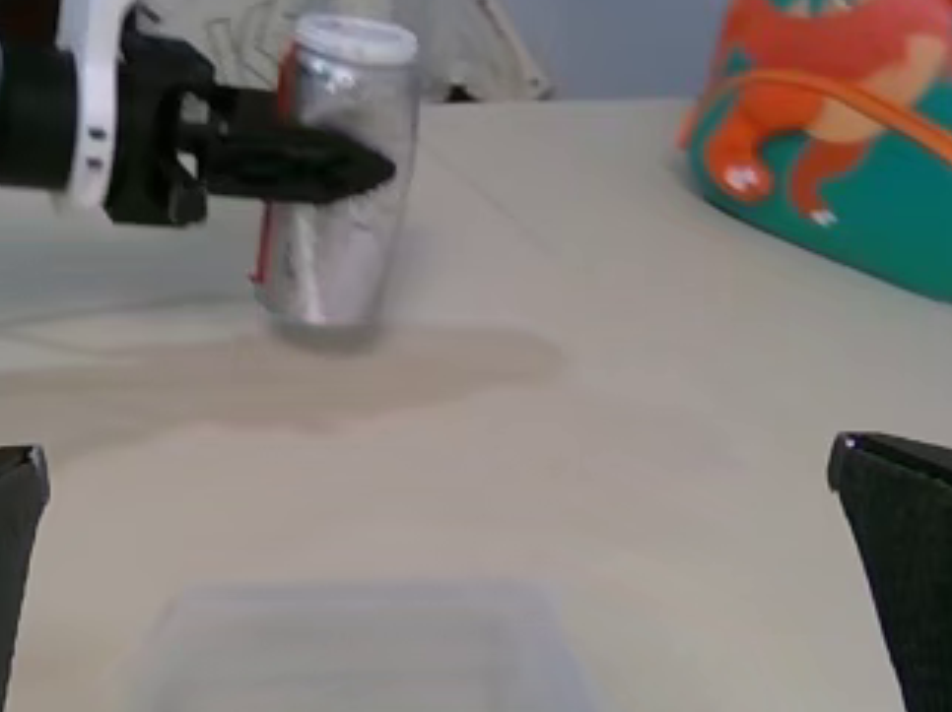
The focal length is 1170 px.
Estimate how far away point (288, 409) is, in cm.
43.6
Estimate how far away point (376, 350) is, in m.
0.483
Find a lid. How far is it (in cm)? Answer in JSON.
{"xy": [335, 36], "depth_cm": 42.4}
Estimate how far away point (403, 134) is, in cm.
44.2
